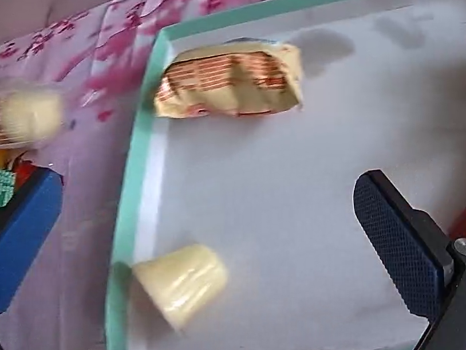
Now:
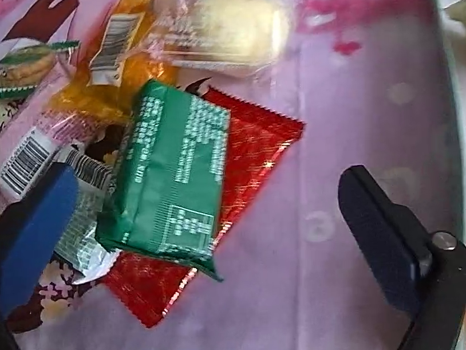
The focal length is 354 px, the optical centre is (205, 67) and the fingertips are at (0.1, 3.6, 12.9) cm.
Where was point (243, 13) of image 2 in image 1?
[15, 111]
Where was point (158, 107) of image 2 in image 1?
out of view
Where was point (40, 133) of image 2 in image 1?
out of view
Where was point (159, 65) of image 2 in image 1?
out of view
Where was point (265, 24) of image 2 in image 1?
[32, 115]
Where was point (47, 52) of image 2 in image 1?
out of view
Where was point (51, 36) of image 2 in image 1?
out of view
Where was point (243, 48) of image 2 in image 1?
[23, 132]
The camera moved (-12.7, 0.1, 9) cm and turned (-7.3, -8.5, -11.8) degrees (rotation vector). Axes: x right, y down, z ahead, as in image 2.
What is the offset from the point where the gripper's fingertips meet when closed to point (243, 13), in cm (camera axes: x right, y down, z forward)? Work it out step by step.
Match in image 1: (15, 111)
Lens distortion: too large to triangulate
Estimated depth ≈ 17.9 cm
Right of the camera = (x - centre x) · depth / focal length = (243 - 205) · 17.9 / 354 = 1.9 cm
Down from the camera = (y - centre y) · depth / focal length = (13 - 67) · 17.9 / 354 = -2.7 cm
From the fingertips = (right, down, depth) - fingertips = (1.9, -2.7, 17.9) - (0.1, 3.6, 12.9) = (1.8, -6.3, 5.0) cm
Would closing now pinch that exact spot? no
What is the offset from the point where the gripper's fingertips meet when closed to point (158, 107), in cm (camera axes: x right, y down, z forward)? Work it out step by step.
Match in image 1: out of view, so can't triangulate
Estimated depth ≈ 14.6 cm
Right of the camera = (x - centre x) · depth / focal length = (158 - 205) · 14.6 / 354 = -1.9 cm
Down from the camera = (y - centre y) · depth / focal length = (107 - 67) · 14.6 / 354 = 1.6 cm
From the fingertips = (right, down, depth) - fingertips = (-1.9, 1.6, 14.6) - (0.1, 3.6, 12.9) = (-2.0, -2.0, 1.7) cm
Would closing now pinch that exact spot? no
